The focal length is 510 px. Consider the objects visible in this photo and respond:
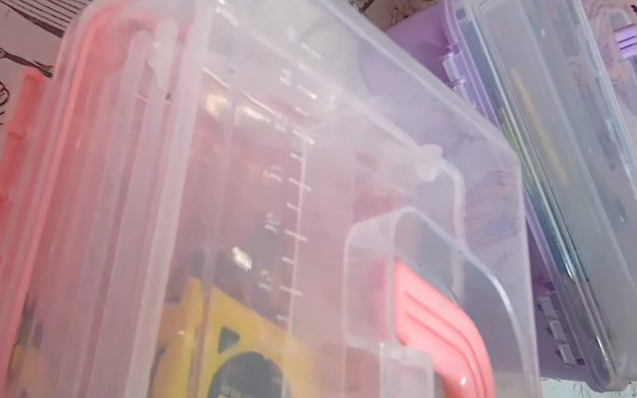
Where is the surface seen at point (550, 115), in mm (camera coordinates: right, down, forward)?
(132, -47, 330)

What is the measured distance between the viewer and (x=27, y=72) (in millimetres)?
173

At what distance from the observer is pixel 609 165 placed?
0.331 m

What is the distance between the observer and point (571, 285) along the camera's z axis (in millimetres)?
348

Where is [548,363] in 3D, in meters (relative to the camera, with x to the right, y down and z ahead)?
(0.145, 0.100, 0.376)

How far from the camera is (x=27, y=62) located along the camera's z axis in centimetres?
18.6

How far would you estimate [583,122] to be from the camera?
0.329 metres

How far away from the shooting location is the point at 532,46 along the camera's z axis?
1.065 ft

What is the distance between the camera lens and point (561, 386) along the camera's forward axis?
0.512 m

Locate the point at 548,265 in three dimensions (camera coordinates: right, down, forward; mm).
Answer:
(136, 37, 350)

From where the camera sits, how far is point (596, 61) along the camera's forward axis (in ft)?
1.058

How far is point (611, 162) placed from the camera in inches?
13.01
